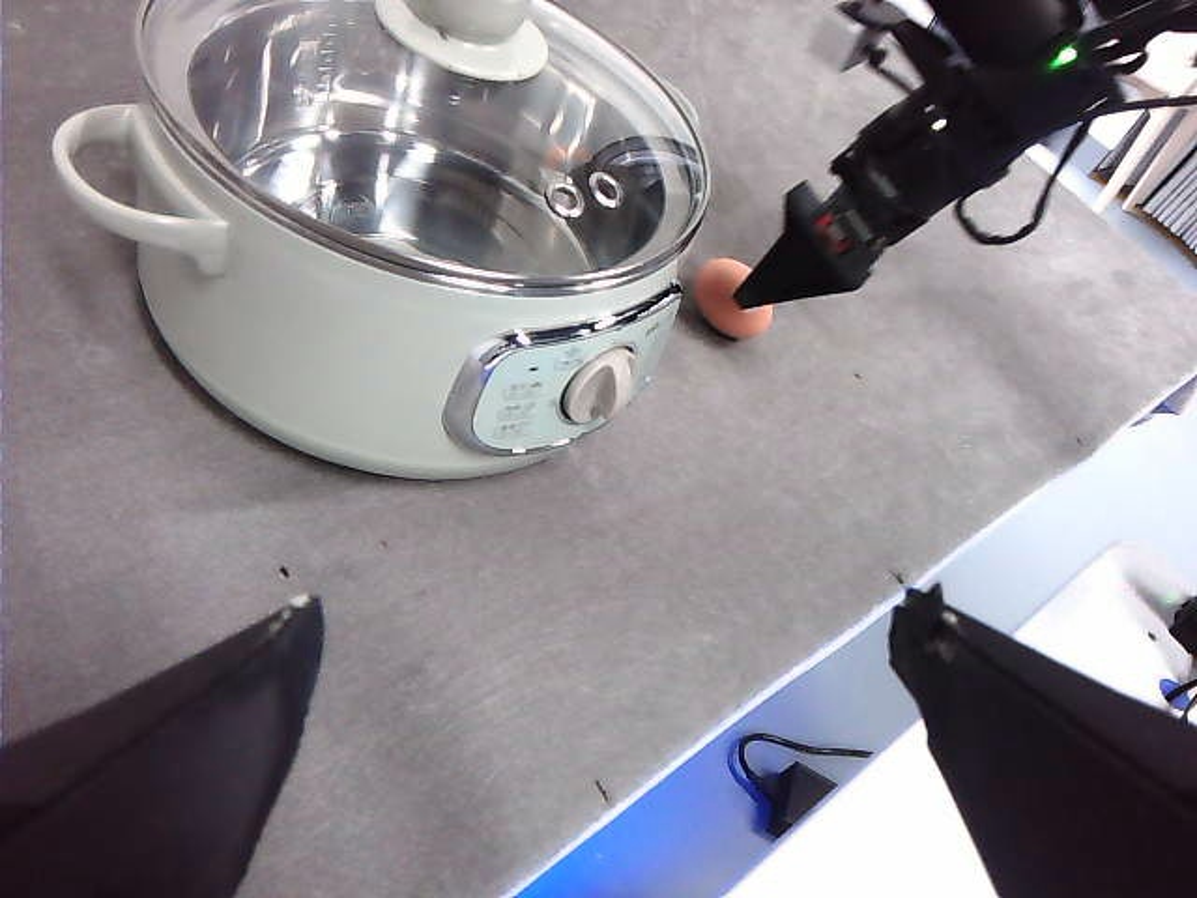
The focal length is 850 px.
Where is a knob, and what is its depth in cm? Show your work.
Pixel: (601, 388)
Edge pixels: (569, 420), (633, 356)
Size in pixels = √((633 - 569)² + (420 - 356)²) = 91 px
True size ≈ 3.8 cm
Depth = focal length × true size / size in pixels = 850 × 3.8 / 91 = 35.5 cm
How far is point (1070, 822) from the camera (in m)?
0.093
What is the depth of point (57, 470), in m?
0.346
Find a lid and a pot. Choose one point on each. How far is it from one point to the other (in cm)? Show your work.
Lid: pixel (571, 130), depth ≈ 39.3 cm
Pot: pixel (492, 294), depth ≈ 29.9 cm
Offset across the image ≈ 9.6 cm
Depth offset = 39.3 - 29.9 = 9.4 cm
Distance = √(offset across the image² + depth offset²) = √(9.6² + 9.4²) = 13.4 cm
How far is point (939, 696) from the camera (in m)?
0.118
